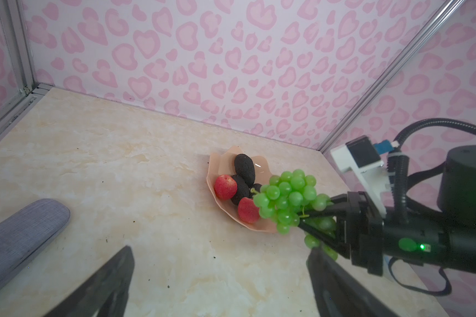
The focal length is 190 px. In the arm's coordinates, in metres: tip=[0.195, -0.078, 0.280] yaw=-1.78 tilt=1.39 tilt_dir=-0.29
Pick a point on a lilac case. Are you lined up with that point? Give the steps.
Lilac case: at (10, 238)
Spot straight below the gripper: below the picture
Error right in the picture ≈ -0.204 m
Error up in the picture ≈ 0.091 m
Picture right, in the arm's axes = (cos(yaw), sin(yaw)) = (cos(-1.78), sin(-1.78)) = (-0.208, -0.978)
Picture up, in the arm's axes = (-sin(yaw), cos(yaw)) = (0.978, -0.208)
Move = error right × picture right + error up × picture up = -0.204 × (-0.208, -0.978) + 0.091 × (0.978, -0.208) = (0.131, 0.181) m
Goal = tip + move = (0.195, -0.078) + (0.131, 0.181) = (0.326, 0.103) m
Length of the move = √(0.131² + 0.181²) = 0.223 m
Lined up (within 0.02 m)? 0.223 ≥ 0.02, so no
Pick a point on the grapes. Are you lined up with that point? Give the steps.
Grapes: at (287, 198)
Spot straight below the gripper: below the picture
Error right in the picture ≈ 0.156 m
Error up in the picture ≈ 0.145 m
Picture right, in the arm's axes = (cos(yaw), sin(yaw)) = (cos(-1.78), sin(-1.78)) = (-0.208, -0.978)
Picture up, in the arm's axes = (-sin(yaw), cos(yaw)) = (0.978, -0.208)
Move = error right × picture right + error up × picture up = 0.156 × (-0.208, -0.978) + 0.145 × (0.978, -0.208) = (0.109, -0.183) m
Goal = tip + move = (0.195, -0.078) + (0.109, -0.183) = (0.304, -0.261) m
Length of the move = √(0.109² + (-0.183)²) = 0.213 m
Lined up (within 0.02 m)? 0.213 ≥ 0.02, so no
